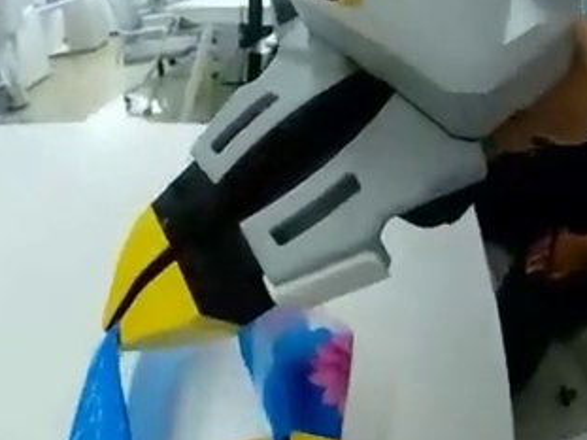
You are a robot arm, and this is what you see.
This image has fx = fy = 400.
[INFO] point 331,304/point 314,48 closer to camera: Point 314,48.
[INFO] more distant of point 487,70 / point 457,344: Point 457,344.
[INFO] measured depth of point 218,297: 107 millimetres.
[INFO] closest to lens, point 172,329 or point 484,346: Point 172,329.
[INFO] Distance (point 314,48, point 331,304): 283 millimetres.
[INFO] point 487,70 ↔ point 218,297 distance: 87 millimetres.
